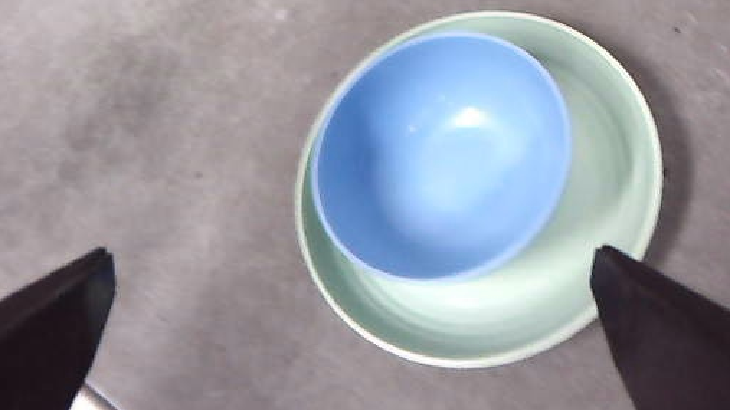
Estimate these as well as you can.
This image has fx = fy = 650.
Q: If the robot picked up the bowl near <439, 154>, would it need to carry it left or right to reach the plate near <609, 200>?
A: right
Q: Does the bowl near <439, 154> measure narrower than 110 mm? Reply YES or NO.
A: NO
